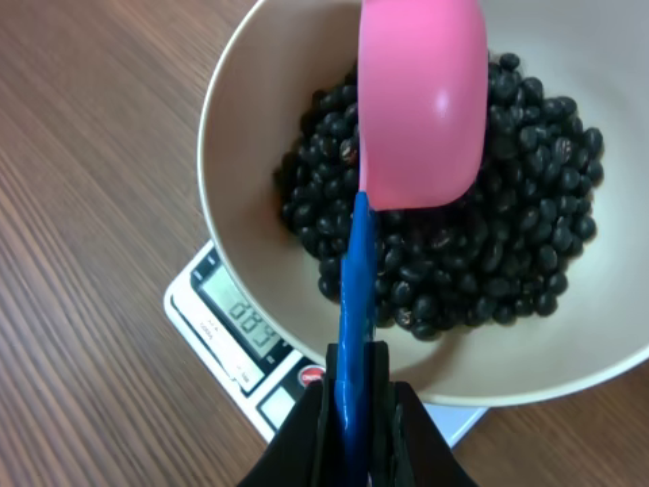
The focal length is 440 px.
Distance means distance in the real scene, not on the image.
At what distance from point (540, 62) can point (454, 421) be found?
159 millimetres

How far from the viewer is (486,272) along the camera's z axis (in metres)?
0.162

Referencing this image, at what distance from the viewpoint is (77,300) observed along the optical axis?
10.61 inches

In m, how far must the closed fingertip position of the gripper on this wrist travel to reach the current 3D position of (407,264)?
0.084

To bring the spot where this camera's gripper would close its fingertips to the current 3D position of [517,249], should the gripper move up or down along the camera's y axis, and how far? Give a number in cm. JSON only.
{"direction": "up", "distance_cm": 3.2}

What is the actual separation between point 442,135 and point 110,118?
254mm

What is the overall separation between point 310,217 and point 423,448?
0.395 ft

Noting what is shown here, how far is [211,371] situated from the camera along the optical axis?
238 mm

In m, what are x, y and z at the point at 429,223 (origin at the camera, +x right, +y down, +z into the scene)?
(0.041, -0.008, 0.167)

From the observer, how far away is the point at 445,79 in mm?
112

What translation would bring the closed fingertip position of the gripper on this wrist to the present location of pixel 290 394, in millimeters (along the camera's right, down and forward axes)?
(-24, 36, 112)

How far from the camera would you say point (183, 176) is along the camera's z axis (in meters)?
0.272

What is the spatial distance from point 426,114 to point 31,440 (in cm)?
27.5

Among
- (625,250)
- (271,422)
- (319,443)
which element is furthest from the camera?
(271,422)

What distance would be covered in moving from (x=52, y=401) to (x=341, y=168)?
0.215 meters

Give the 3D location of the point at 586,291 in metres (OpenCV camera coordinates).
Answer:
(0.097, 0.018, 0.153)

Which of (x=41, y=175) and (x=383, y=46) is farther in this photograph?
(x=41, y=175)

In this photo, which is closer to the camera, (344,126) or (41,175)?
(344,126)

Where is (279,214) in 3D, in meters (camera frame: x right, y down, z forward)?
(-0.018, -0.012, 0.179)

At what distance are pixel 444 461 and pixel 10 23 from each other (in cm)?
42.3

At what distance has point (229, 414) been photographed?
23.0 cm

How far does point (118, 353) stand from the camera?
0.834 feet

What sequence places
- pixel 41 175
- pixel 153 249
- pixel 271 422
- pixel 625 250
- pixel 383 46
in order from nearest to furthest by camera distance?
1. pixel 383 46
2. pixel 625 250
3. pixel 271 422
4. pixel 153 249
5. pixel 41 175

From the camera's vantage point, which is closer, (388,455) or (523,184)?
(388,455)

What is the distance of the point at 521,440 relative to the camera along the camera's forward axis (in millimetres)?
192

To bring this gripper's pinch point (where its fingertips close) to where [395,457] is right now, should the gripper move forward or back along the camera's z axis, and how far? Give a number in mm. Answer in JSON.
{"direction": "back", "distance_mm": 22}

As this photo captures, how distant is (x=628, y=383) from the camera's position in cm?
18.6
